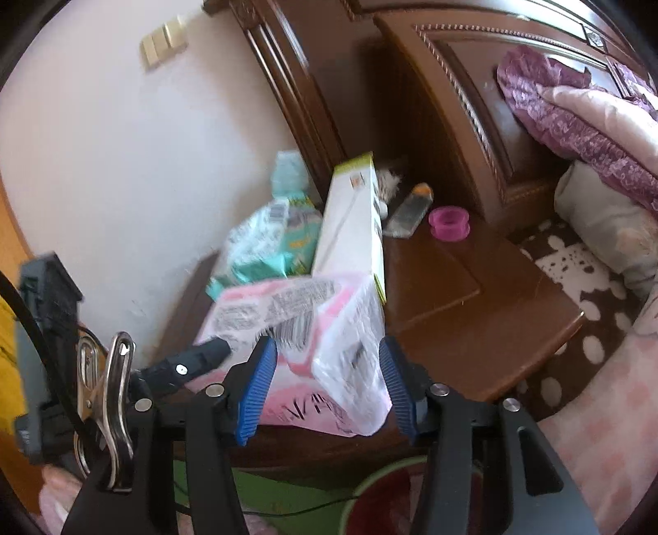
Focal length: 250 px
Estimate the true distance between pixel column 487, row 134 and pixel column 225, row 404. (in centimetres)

35.1 centimetres

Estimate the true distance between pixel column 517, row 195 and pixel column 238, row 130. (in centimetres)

43.6 centimetres

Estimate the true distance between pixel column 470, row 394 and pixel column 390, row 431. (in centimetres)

5.2 centimetres

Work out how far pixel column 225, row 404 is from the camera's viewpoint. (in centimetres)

6.8 centimetres

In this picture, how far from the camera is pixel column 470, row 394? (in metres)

0.120 metres

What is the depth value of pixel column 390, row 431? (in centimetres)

12.4 centimetres

